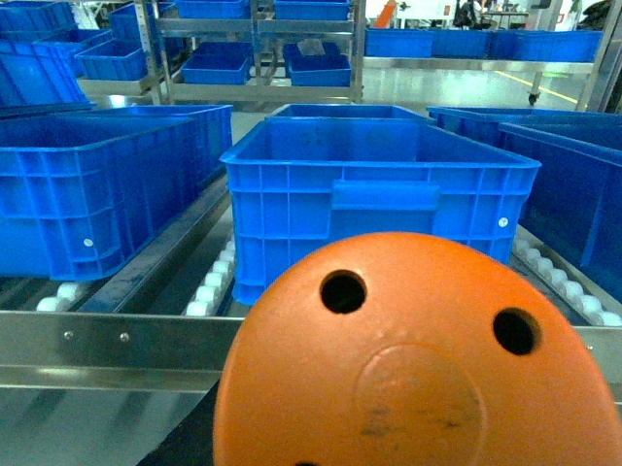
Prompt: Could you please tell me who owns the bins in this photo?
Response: The photo can't show that.

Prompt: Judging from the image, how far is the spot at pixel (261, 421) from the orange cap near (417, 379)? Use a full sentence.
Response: The spot at pixel (261, 421) and the orange cap near (417, 379) sit about 1.1 in from each other.

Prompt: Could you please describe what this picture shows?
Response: Blue plastic bins sit on metal racks with rows of white rollers, with more bins on shelves behind and a rounded orange piece with dark holes close to the camera.

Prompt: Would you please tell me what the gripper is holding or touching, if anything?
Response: I can't see it clearly holding or touching anything, though a rounded orange piece that may be part of the gripper fills the foreground.

